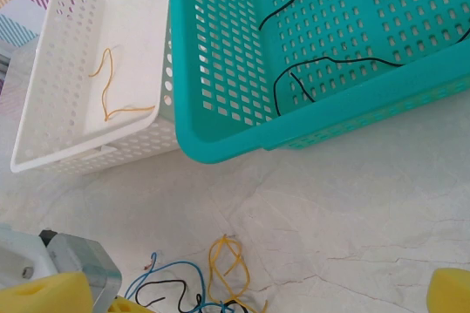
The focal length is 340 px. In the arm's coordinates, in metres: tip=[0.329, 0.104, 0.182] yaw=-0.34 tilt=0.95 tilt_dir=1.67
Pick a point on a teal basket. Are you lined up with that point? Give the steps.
Teal basket: pixel (228, 62)
Where the gripper would land if lowered straight down: (386, 289)
Error right in the image ≈ -0.089 m
Error up in the image ≈ 0.177 m
Image right, in the arm's axes = (cos(yaw), sin(yaw)) = (cos(-0.34), sin(-0.34)) = (0.943, -0.333)
Image up, in the arm's axes = (-sin(yaw), cos(yaw)) = (0.333, 0.943)
Move = error right · image right + error up · image up = -0.089 · (0.943, -0.333) + 0.177 · (0.333, 0.943) = (-0.025, 0.197) m
Goal = tip + move = (0.329, 0.104) + (-0.025, 0.197) = (0.304, 0.301) m
Length of the move = √((-0.025)² + 0.197²) = 0.199 m
Lined up (within 0.02 m)? 0.199 ≥ 0.02, so no
